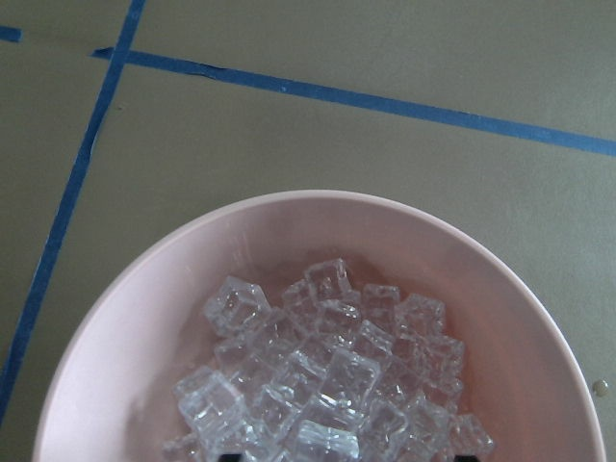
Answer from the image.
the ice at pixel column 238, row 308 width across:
1 inch.
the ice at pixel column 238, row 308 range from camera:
9 inches.
